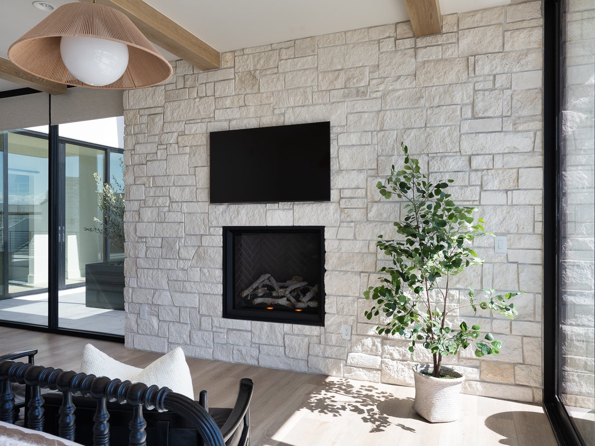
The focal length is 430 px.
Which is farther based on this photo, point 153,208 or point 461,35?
point 153,208

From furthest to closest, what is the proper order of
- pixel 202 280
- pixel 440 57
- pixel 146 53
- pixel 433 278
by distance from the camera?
pixel 202 280, pixel 440 57, pixel 433 278, pixel 146 53

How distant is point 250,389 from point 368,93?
2349 millimetres

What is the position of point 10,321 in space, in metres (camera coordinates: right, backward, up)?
(-3.19, -4.70, -1.09)

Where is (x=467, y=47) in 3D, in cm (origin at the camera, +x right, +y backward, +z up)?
(112, -285, 116)

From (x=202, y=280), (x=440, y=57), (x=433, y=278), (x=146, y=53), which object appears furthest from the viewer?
(x=202, y=280)

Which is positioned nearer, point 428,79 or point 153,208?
point 428,79

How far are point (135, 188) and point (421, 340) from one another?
2700mm

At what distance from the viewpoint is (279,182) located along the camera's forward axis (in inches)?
130

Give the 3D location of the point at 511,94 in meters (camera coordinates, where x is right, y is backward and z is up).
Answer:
(1.36, -2.76, 0.82)

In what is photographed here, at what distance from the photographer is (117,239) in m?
4.14

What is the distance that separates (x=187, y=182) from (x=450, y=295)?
2241 millimetres

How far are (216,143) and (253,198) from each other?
560mm

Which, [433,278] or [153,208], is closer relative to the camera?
[433,278]

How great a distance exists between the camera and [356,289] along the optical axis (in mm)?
3102

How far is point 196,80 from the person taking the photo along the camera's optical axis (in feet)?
11.8

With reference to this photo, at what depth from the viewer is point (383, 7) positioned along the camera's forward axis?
280 cm

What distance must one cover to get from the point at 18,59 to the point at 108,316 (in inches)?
129

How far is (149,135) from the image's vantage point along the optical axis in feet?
12.4

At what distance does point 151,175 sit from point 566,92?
3.09 metres

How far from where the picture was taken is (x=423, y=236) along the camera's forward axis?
2.50 metres

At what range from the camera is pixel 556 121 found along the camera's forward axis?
2.64 m

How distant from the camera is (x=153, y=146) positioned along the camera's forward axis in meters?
3.75
